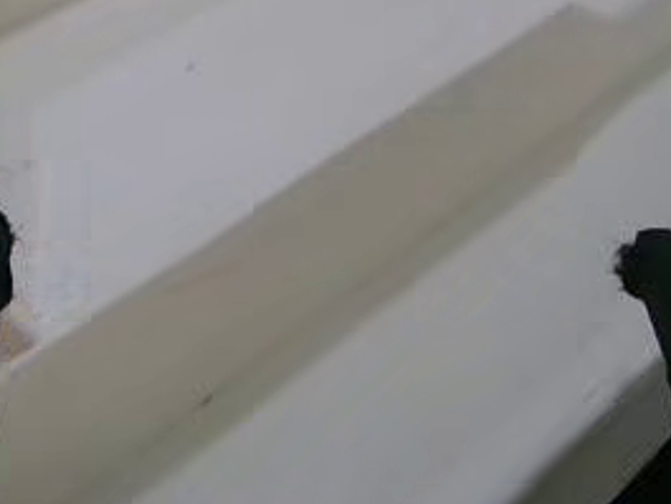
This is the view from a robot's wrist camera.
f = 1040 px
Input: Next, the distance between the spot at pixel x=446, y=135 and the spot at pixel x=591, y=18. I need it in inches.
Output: 1.5 inches
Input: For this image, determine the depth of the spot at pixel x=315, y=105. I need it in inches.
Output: 7.6 inches
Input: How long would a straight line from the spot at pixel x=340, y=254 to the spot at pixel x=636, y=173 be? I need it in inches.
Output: 2.1 inches
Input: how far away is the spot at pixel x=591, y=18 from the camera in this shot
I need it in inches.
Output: 7.0 inches
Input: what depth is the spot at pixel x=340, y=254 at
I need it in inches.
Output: 6.1 inches
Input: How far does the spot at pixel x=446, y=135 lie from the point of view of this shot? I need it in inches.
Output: 6.4 inches
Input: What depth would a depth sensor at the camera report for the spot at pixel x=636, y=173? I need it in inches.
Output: 6.8 inches
